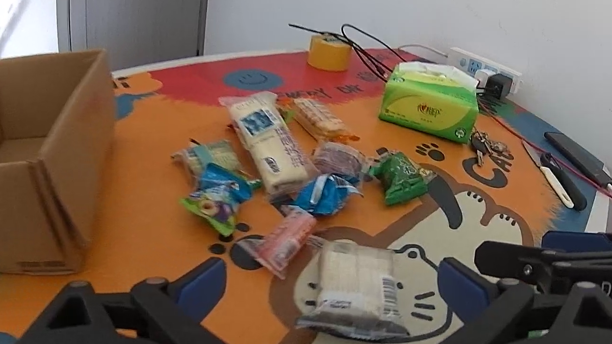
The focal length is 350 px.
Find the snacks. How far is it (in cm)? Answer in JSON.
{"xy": [285, 164], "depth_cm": 31.0}
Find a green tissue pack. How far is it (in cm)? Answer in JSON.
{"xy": [428, 102], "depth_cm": 45.6}
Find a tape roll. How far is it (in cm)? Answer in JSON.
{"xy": [329, 51], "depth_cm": 61.5}
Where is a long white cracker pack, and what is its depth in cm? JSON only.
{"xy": [268, 140], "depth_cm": 32.3}
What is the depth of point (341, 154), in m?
0.351
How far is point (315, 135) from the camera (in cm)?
40.8
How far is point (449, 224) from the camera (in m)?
0.332
